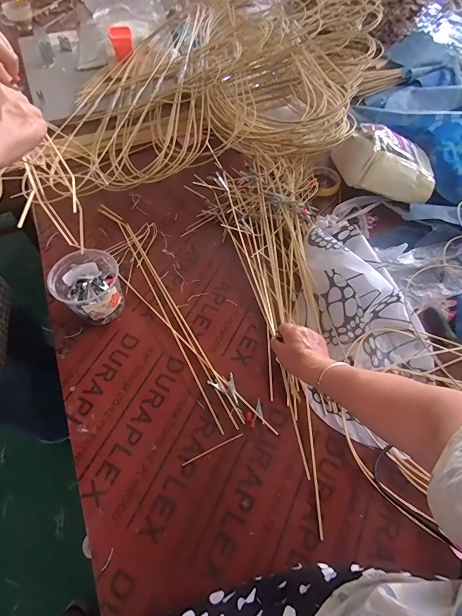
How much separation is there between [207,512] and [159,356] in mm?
267

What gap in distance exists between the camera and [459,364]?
0.636 meters

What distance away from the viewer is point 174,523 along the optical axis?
1.603 feet

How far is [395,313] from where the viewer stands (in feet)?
2.058

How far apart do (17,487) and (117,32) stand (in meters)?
1.530

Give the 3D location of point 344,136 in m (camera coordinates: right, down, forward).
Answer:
(0.273, -0.411, 0.799)

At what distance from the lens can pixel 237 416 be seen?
1.856 feet

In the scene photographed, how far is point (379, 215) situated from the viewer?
2.645ft

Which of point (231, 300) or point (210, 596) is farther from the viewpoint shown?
point (231, 300)

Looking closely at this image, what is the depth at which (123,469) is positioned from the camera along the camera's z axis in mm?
524

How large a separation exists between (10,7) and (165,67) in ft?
2.740

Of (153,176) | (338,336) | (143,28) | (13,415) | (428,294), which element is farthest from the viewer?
(143,28)

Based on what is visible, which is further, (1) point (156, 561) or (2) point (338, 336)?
(2) point (338, 336)

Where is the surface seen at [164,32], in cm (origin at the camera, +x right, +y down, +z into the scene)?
(-24.0, -99.5, 120.5)

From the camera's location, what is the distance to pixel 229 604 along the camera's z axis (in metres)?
0.390

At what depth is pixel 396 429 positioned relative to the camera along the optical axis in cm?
37.6

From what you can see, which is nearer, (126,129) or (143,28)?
(126,129)

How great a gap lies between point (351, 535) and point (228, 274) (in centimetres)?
50.2

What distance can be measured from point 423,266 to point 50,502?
1.318m

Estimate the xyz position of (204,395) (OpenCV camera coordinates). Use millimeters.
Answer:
(-46, 154, 588)

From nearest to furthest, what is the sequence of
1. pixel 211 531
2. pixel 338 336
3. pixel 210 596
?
pixel 210 596 < pixel 211 531 < pixel 338 336

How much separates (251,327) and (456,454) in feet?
1.390

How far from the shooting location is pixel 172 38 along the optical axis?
1.171 m
